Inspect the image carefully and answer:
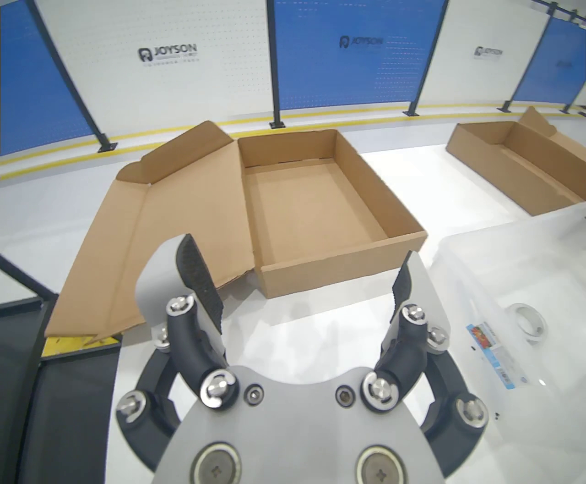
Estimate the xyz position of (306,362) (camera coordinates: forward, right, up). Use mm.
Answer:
(241, 13, -133)

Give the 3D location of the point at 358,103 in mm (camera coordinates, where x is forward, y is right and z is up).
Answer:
(2134, 640, 1391)

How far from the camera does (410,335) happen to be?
75 mm

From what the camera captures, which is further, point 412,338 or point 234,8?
point 234,8

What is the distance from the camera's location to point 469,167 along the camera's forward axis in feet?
1.615

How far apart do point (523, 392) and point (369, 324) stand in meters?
0.146

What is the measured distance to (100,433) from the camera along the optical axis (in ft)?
1.788

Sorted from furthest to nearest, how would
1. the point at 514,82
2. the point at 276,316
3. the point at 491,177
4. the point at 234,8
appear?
the point at 514,82 > the point at 234,8 > the point at 491,177 > the point at 276,316

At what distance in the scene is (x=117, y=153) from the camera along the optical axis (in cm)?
174.7

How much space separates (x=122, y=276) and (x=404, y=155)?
0.619 m

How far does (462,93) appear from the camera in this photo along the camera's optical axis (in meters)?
2.222

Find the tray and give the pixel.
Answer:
(498, 256)

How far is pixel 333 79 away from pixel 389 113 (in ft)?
2.412

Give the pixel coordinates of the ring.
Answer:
[529,320]

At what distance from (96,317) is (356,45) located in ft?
7.901

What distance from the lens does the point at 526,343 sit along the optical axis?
164 mm

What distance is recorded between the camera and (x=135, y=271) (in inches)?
12.53

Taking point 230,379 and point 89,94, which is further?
point 89,94

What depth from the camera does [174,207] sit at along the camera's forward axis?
0.378 meters
